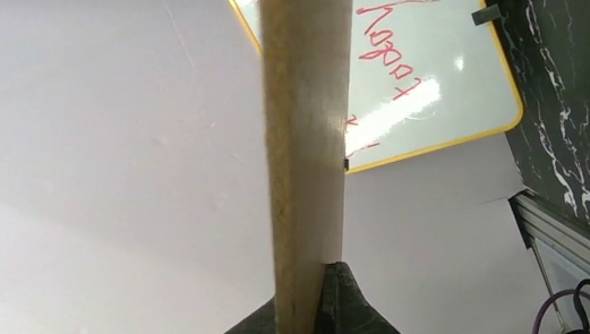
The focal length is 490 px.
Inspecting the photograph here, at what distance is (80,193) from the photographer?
2.182 feet

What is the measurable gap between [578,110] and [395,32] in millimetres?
204

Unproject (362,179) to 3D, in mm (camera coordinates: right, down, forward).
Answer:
(97, 18, 688)

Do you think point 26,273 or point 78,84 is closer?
point 78,84

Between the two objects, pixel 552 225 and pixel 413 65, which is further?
pixel 552 225

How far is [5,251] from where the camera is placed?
0.677 m

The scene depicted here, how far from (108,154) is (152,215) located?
0.096 metres

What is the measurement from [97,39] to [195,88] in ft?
0.401

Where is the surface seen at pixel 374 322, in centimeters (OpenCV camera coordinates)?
(1.5, 3.0, 9.0)

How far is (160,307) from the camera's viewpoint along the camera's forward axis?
71.4cm

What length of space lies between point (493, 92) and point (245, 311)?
0.463 metres

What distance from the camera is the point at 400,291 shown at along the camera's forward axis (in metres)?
0.738

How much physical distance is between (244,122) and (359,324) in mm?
579

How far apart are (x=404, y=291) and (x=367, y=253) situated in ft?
0.306

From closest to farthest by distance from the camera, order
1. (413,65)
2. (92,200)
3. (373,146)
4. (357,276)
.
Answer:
(413,65), (373,146), (92,200), (357,276)

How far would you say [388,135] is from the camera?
1.973 ft

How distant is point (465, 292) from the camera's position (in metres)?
0.750

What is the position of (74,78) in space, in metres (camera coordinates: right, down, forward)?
(-0.263, -0.104, 0.630)

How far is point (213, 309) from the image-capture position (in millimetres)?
722

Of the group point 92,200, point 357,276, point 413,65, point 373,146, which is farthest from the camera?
point 357,276

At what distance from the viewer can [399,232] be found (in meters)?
0.714

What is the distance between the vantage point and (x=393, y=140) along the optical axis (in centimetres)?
60.4

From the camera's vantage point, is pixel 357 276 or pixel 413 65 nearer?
pixel 413 65
